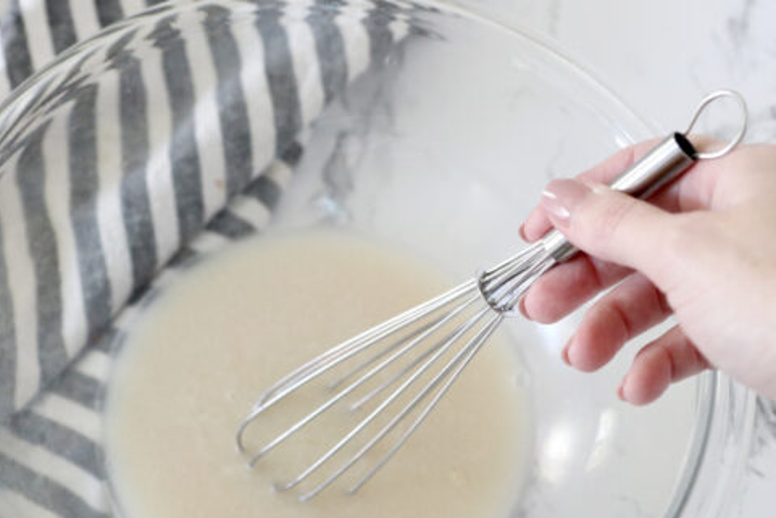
Operator: How long do you think the whisk @ (x=431, y=342) is? (Unit: cm) Digits only.
Robot: 21.6
Operator: distance camera the whisk @ (x=431, y=342)
(Unit: cm) Digits only.
Robot: 62.5
Operator: Distance, the whisk handle @ (x=659, y=167) to the cream colored liquid @ (x=241, y=502)? (Unit: cm) Digits only.
Robot: 20.3
